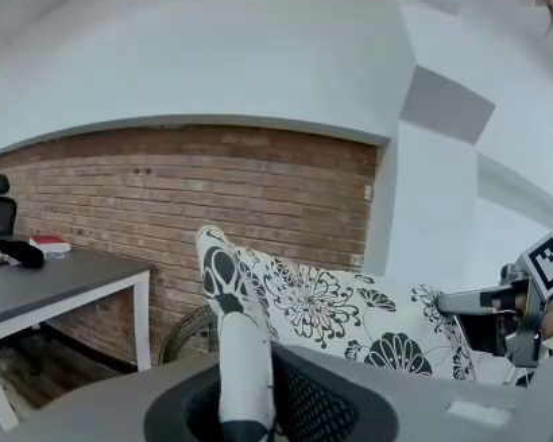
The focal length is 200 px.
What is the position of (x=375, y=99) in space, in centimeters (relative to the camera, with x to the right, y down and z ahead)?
(35.5, -44.3, 64.8)

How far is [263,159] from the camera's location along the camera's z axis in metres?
0.84

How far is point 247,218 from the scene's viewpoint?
83.8cm

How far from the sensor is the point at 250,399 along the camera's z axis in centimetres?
6.1

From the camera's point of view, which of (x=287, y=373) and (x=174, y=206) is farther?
(x=174, y=206)

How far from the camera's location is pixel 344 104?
685 millimetres

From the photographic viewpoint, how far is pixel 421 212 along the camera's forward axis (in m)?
0.65

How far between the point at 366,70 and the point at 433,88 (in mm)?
259

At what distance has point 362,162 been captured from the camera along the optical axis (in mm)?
805

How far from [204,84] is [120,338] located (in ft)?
4.56

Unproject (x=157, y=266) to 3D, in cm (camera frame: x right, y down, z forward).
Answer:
(-57.0, 20.8, 86.5)

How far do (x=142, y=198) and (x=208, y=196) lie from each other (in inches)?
13.79

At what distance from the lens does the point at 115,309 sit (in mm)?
877

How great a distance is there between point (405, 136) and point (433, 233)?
1.217ft

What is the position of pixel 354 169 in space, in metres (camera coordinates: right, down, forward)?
(0.317, -0.216, 0.806)

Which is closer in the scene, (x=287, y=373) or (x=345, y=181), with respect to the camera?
(x=287, y=373)

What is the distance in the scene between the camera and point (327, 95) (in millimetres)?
682

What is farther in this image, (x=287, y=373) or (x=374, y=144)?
(x=374, y=144)

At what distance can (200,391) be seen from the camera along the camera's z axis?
0.184ft

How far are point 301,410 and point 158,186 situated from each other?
1008 mm

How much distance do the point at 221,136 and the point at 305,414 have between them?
949 mm
